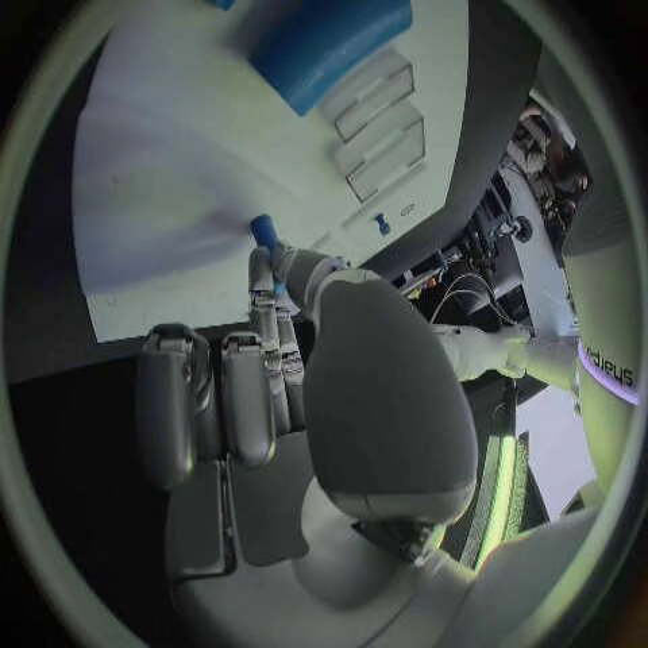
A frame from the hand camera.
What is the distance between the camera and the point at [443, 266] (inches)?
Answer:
about 50.3 in
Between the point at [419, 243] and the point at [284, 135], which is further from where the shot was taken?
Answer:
the point at [419, 243]
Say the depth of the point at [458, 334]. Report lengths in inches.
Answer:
about 14.1 in
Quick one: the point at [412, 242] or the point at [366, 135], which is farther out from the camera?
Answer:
the point at [412, 242]
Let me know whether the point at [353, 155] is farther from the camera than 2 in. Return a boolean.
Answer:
true
